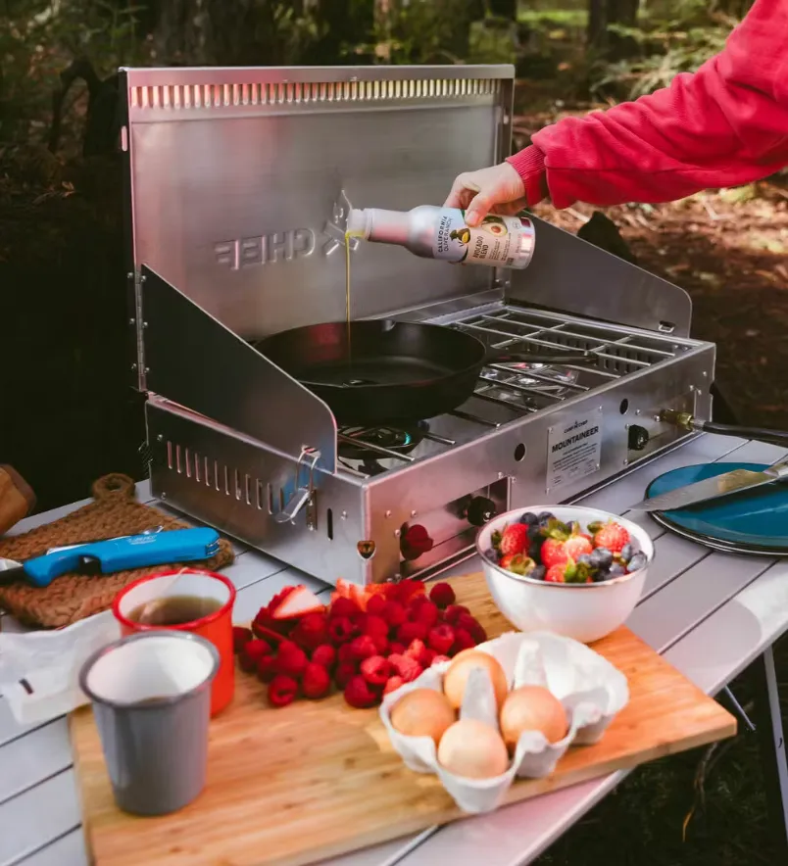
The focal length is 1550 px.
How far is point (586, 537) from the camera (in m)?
1.40
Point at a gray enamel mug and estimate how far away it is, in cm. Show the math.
Location: (154, 717)
Opposite edges: (150, 631), (156, 813)
Span in pixels = √((156 - 150)² + (813 - 631)²) = 182 px
Physical span ≈ 13.7 cm
Distance from the camera = focal length × physical span / span in pixels = 1550 × 13.7 / 182 = 116.7 cm
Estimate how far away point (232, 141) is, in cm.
174.8
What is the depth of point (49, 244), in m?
2.03
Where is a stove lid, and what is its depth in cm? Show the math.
Location: (301, 183)
Opposite edges: (127, 210), (507, 151)
Span in pixels = √((507 - 127)² + (210 - 151)²) = 385 px
Physical span ≈ 45.5 cm
Distance from the camera = focal length × physical span / span in pixels = 1550 × 45.5 / 385 = 183.2 cm
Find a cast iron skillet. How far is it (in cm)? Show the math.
Location: (390, 366)
Opposite edges: (255, 346), (593, 360)
Span in pixels = √((593 - 255)² + (360 - 346)²) = 338 px
Physical span ≈ 38.8 cm
Distance from the camera = focal length × physical span / span in pixels = 1550 × 38.8 / 338 = 177.9 cm
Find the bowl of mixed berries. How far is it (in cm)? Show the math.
Location: (565, 568)
Opposite edges: (482, 558), (645, 578)
Span in pixels = √((645 - 482)² + (578 - 558)²) = 164 px
Physical span ≈ 14.4 cm
Distance from the camera = focal length × physical span / span in pixels = 1550 × 14.4 / 164 = 136.1 cm
